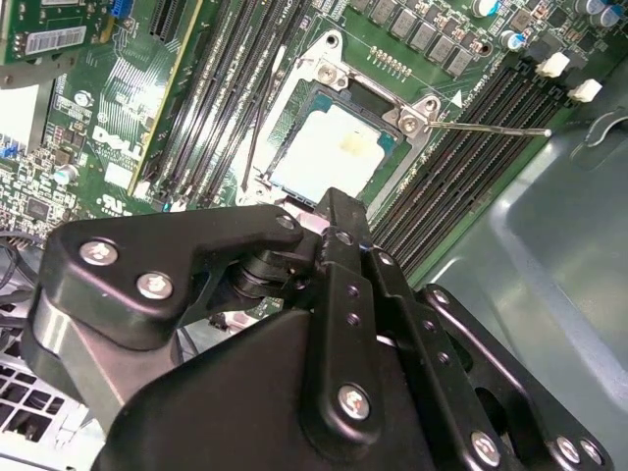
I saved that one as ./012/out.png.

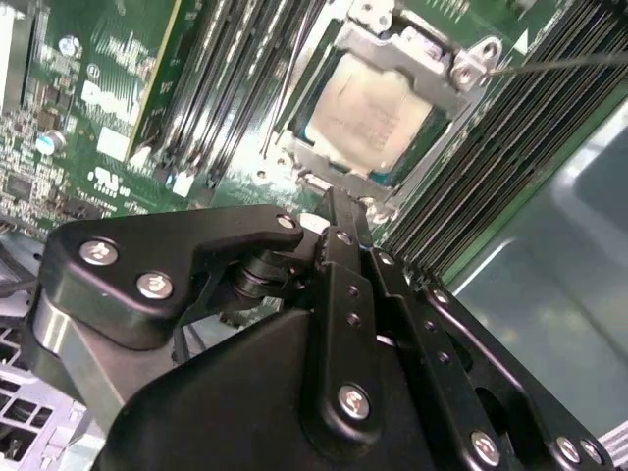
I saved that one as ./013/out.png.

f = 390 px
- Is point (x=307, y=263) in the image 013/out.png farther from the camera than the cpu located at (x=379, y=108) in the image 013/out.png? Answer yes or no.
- no
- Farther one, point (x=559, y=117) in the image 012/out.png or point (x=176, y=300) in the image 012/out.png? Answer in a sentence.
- That would be point (x=559, y=117) in the image 012/out.png.
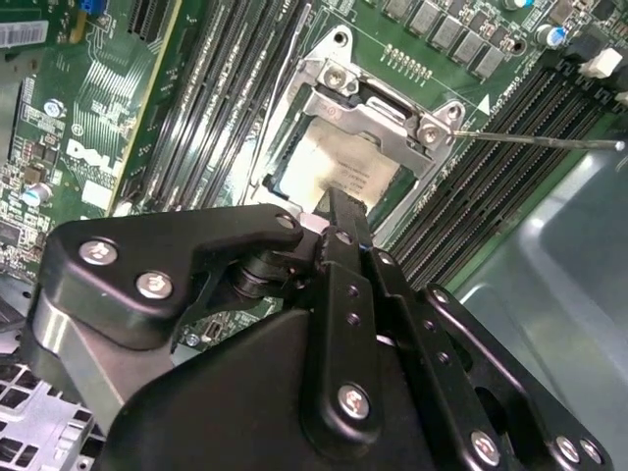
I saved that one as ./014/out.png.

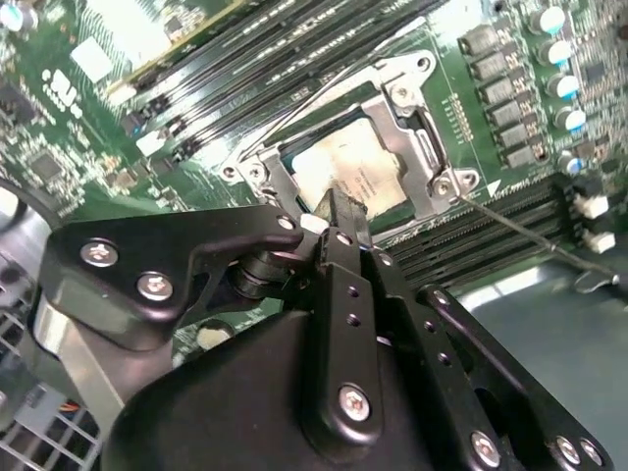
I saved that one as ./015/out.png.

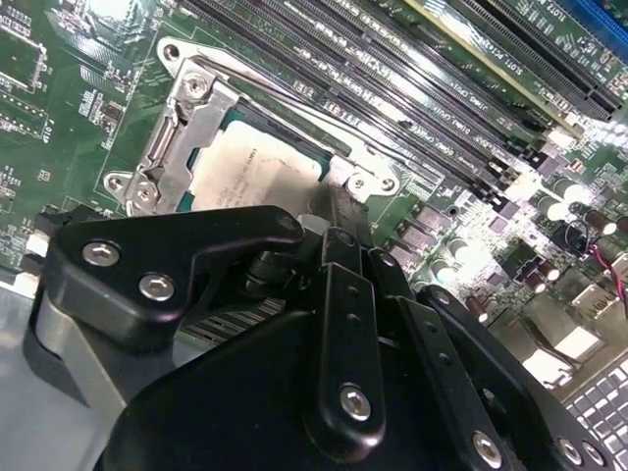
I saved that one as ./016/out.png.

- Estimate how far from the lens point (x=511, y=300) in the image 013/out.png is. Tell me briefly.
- Estimated at 0.176 metres.
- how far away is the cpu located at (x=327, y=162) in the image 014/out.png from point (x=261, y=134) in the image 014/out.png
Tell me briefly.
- 0.031 metres or so.
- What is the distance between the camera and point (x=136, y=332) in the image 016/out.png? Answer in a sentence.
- It's about 0.068 metres away.
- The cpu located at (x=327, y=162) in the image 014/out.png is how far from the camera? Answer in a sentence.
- Its depth is about 0.169 metres.
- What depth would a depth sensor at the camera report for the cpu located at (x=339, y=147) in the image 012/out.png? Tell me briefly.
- Depth: 0.194 metres.
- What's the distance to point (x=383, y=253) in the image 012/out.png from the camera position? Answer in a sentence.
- It's 0.137 metres away.
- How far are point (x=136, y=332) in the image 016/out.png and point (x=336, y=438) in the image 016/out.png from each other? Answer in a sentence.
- It's about 0.038 metres.
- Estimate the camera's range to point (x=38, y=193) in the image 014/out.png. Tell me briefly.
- Roughly 0.180 metres from the viewpoint.
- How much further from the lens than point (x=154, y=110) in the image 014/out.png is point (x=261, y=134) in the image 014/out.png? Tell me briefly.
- Something like 0.025 metres.
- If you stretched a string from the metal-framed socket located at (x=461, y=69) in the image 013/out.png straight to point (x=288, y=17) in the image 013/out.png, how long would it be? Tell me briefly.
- approx 0.072 metres
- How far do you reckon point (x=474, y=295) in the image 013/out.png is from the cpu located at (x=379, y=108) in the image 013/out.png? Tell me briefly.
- About 0.108 metres apart.
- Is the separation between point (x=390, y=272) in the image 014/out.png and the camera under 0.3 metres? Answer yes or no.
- yes
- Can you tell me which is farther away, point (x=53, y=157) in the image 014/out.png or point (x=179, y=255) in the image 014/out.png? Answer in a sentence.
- Point (x=53, y=157) in the image 014/out.png is more distant.
